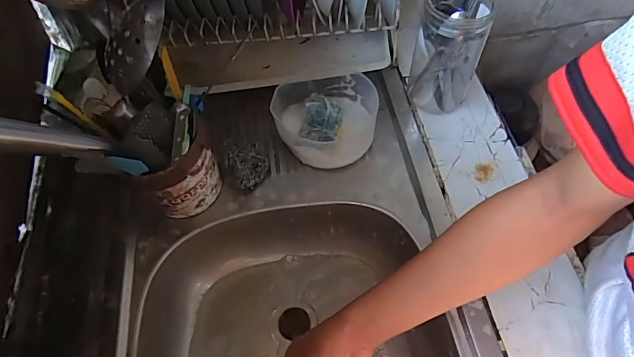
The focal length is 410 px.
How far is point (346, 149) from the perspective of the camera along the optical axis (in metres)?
0.591

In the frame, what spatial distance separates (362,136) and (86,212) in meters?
0.401

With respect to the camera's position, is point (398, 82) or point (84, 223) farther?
point (398, 82)

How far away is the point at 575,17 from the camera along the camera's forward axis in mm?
1013

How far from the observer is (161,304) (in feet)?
1.923

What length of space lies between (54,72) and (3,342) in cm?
48.6

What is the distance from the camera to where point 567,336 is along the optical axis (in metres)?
0.460

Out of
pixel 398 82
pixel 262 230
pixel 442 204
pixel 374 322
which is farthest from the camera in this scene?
pixel 398 82

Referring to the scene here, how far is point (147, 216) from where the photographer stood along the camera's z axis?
22.55 inches

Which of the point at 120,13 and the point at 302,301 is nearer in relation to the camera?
the point at 120,13

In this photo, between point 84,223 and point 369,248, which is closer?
point 84,223

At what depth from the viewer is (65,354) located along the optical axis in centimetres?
45.0

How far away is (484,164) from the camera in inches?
22.86

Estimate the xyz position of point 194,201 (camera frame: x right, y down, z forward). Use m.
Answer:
(-0.165, 0.031, 0.549)

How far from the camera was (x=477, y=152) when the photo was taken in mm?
592

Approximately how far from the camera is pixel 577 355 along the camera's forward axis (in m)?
0.449

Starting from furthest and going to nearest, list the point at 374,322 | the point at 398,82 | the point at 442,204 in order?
1. the point at 398,82
2. the point at 442,204
3. the point at 374,322

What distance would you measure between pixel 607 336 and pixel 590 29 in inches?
28.88

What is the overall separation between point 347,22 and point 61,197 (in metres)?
0.491

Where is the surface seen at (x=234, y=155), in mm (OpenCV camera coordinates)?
(-117, -33, 579)

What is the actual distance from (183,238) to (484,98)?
0.500 metres

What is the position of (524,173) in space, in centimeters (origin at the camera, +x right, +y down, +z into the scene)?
(29.0, -0.7, 56.9)

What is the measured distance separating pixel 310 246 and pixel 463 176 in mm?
252
